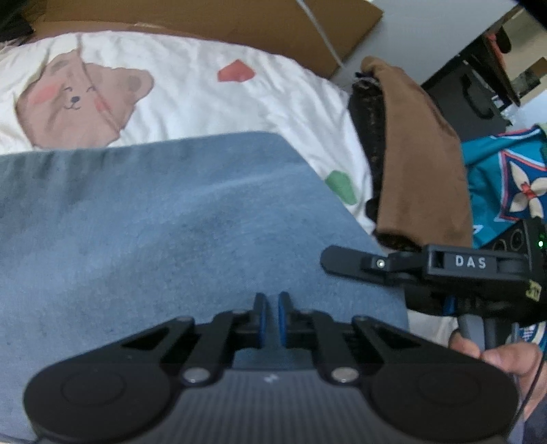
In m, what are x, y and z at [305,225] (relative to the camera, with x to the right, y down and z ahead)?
(0.023, -0.008, 0.196)

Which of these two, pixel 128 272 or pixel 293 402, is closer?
pixel 293 402

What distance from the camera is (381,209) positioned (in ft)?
0.970

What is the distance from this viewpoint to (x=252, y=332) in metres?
0.096

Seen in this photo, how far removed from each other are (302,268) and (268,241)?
0.031m

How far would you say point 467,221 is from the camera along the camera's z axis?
37.8cm

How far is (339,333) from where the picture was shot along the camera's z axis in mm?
82

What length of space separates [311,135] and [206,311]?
0.302 metres

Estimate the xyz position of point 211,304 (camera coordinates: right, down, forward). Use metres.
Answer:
(-0.040, 0.044, 0.150)

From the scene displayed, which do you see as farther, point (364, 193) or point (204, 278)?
point (364, 193)

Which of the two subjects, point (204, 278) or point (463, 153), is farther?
point (463, 153)

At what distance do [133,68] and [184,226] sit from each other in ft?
0.956

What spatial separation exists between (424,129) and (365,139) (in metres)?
0.108

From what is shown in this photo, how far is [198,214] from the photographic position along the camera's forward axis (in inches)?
6.90

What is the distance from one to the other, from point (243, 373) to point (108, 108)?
318mm

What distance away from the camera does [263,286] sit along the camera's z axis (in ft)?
0.540

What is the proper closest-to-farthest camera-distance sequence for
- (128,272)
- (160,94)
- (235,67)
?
(128,272)
(160,94)
(235,67)

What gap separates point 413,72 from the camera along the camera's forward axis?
16.97 inches

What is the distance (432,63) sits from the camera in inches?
15.59

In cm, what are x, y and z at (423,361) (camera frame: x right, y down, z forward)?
(4.5, 3.9, 6.0)

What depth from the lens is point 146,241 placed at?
157 millimetres

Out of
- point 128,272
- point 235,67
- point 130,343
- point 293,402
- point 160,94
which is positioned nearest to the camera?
point 293,402

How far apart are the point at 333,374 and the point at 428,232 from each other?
0.347m
